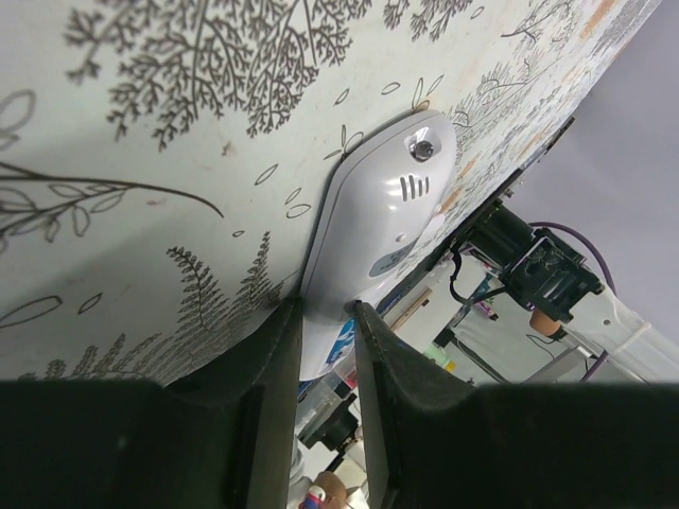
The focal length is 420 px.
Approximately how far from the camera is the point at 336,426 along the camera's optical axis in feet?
3.56

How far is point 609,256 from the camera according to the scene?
2.413 feet

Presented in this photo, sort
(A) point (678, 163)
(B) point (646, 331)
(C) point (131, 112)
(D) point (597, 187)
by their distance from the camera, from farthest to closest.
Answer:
(D) point (597, 187), (A) point (678, 163), (B) point (646, 331), (C) point (131, 112)

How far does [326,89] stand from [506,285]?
1.565 feet

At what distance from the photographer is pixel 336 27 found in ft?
0.21

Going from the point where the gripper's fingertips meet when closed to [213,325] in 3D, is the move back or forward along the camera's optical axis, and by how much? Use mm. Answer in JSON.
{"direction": "back", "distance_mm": 39}

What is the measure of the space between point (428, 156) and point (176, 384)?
79 millimetres

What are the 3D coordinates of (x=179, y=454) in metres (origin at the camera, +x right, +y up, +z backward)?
(-0.016, -0.021, -0.043)

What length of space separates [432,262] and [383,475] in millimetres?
449

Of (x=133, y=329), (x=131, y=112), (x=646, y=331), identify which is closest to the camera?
(x=131, y=112)

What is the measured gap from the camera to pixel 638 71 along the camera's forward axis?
56.8 cm

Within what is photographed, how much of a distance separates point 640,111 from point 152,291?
73.4 centimetres

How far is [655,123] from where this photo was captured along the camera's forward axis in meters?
0.59

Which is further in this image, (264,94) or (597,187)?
(597,187)

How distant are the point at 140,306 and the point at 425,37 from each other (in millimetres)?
82

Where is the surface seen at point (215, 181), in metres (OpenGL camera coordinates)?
(-0.019, 0.013, -0.069)

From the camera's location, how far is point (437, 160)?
0.11 metres

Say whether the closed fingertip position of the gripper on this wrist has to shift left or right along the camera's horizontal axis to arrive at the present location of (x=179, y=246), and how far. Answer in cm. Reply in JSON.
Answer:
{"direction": "left", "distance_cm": 2.5}

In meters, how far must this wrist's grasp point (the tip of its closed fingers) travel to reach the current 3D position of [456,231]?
0.35

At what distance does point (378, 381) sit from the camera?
3.20 inches

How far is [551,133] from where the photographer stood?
55.5 cm

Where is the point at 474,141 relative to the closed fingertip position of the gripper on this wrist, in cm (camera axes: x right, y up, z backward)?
(7.3, 7.6, -5.8)

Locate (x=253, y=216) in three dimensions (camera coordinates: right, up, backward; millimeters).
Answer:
(-16, 9, -87)

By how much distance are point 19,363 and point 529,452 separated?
0.227ft

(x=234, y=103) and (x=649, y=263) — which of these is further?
(x=649, y=263)

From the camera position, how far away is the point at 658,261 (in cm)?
68.1

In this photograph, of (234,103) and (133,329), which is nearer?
(234,103)
